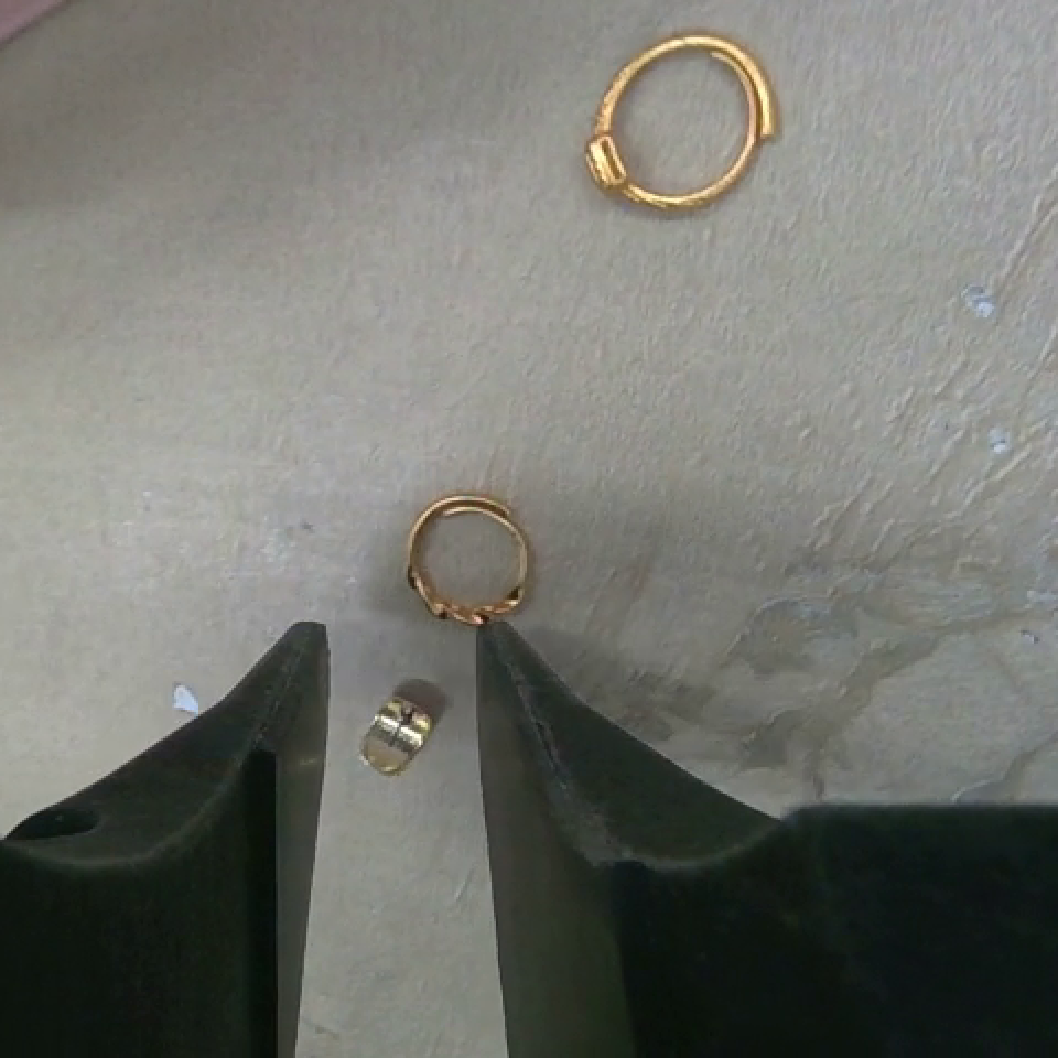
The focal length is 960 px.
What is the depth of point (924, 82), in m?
0.12
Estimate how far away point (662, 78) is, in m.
0.13
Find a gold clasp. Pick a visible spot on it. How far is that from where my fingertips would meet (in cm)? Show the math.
Where the fingertips would meet: pixel (399, 642), depth ≈ 15.0 cm
Gold clasp: pixel (602, 148), depth ≈ 13.0 cm
Ahead = object depth − fingertip depth = 13.0 − 15.0 = -2.0 cm
Right of the fingertips ≈ 2.8 cm
Down from the fingertips ≈ -6.9 cm
Total distance = √(ahead² + right² + down²) = √((-2.0)² + 2.8² + (-6.9)²) = 7.7 cm
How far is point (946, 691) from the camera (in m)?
0.14
